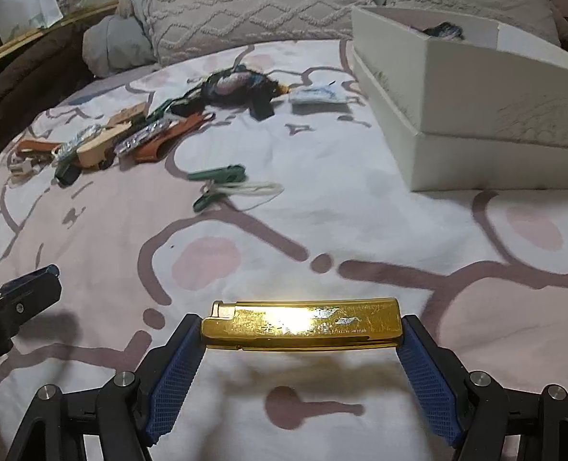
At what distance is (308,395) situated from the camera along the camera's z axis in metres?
0.116

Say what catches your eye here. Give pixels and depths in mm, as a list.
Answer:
- white box (492, 102): 151 mm

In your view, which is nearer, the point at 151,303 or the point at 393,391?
the point at 393,391

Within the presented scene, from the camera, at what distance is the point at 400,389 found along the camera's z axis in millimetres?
109

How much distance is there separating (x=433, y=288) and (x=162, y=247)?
177 millimetres

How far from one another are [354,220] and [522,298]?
0.381ft

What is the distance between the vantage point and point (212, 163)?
267mm

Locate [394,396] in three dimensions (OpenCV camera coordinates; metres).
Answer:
(0.047, 0.072, 0.107)

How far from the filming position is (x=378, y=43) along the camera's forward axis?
0.235 metres

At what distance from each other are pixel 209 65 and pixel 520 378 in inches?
23.21

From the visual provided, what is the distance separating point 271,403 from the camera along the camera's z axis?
0.115 metres

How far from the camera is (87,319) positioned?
0.159m

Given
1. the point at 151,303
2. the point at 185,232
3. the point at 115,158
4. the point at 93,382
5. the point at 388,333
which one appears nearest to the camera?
the point at 388,333

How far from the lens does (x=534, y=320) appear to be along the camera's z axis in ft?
0.361

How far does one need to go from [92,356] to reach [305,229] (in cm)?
15.8

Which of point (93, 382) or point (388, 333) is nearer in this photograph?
point (388, 333)

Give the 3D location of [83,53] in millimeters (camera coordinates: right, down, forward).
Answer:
(-695, -606, 704)

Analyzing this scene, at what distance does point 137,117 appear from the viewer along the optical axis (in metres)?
0.370
